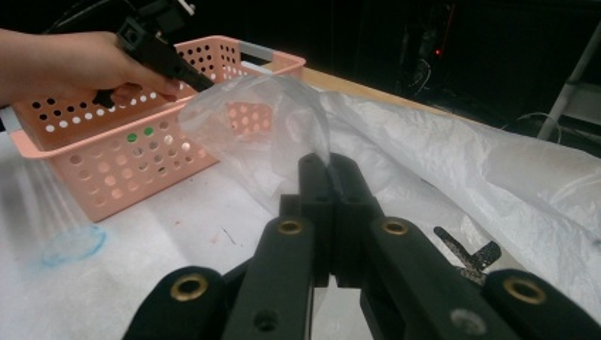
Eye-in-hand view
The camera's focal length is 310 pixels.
Question: Estimate, in the real 3D scene, the distance from the basket at (128, 162) to the spot at (176, 174).
Answer: 51 mm

Question: Estimate, in the real 3D scene, the distance from the spot at (501, 31) to the spot at (153, 259).
Answer: 1770 mm

Question: Estimate, in the real 3D scene, the distance from the spot at (433, 95) to the spot at (366, 201).
Answer: 1999 mm

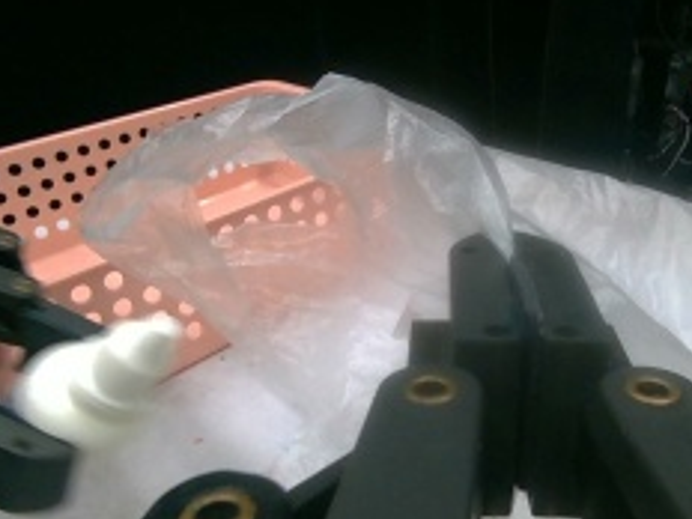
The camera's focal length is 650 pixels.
Question: Estimate, in the real 3D scene, the distance from the bottle at (96, 374) to the spot at (70, 442).
Answer: 19 mm

Question: Estimate, in the real 3D scene, the distance from the spot at (469, 61) to the spot at (55, 177).
Answer: 1220 mm

Question: Estimate, in the real 3D scene, the distance from the spot at (195, 25) to the spot at (428, 16).
Answer: 517 mm

